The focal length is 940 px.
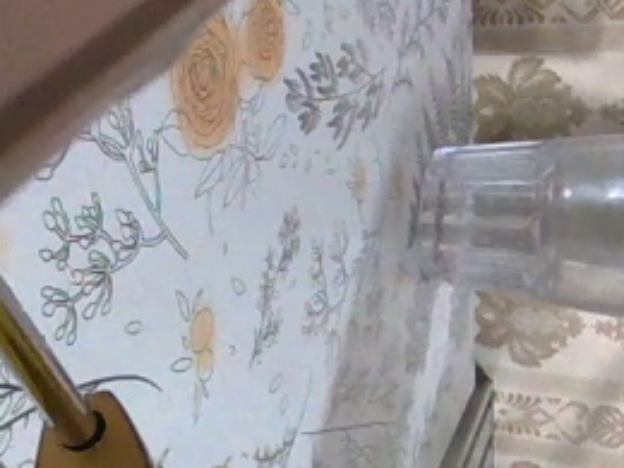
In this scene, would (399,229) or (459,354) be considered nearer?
(399,229)

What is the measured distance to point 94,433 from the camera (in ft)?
0.297

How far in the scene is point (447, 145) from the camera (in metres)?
0.511

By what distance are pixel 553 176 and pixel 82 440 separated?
369mm

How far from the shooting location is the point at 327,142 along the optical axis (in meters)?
0.328

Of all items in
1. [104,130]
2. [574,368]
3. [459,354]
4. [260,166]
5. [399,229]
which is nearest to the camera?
[104,130]

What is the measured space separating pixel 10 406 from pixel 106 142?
0.059 metres

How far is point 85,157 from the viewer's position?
0.186 meters

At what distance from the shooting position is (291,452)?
0.311 meters

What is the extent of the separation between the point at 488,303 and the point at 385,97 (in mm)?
299

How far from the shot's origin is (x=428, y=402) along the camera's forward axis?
1.645 feet

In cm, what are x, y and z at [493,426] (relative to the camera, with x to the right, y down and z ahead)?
(12.1, 13.1, 68.2)

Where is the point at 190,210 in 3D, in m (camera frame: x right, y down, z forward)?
(-0.030, -0.006, 0.232)

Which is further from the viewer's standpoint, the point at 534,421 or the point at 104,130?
the point at 534,421

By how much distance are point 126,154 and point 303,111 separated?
11.3cm

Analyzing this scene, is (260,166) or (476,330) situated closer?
(260,166)

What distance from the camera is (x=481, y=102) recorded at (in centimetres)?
62.4

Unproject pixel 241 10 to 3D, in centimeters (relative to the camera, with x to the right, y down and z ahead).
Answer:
(-1.9, -6.1, 25.4)

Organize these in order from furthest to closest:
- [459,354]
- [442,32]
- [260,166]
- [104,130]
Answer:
[459,354]
[442,32]
[260,166]
[104,130]

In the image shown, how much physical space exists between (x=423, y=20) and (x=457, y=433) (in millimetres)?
263

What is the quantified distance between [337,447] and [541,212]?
145mm

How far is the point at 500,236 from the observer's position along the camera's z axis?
0.441 metres

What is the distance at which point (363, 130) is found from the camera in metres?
0.368
